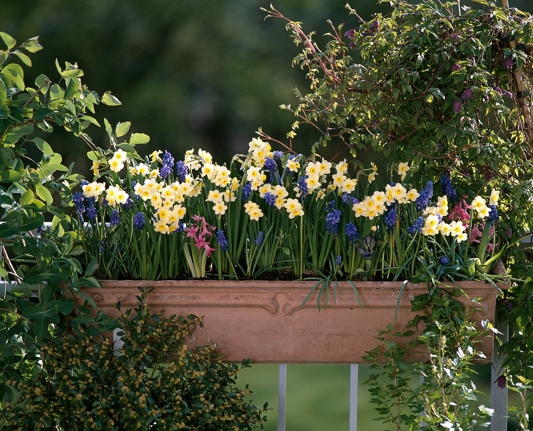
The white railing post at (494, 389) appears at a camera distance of 129 cm.
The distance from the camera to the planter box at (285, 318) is 119 cm.
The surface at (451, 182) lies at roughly 131 cm from the camera.
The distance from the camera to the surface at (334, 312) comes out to 119 cm.
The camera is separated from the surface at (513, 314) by 123 cm.
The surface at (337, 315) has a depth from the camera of 119 cm.
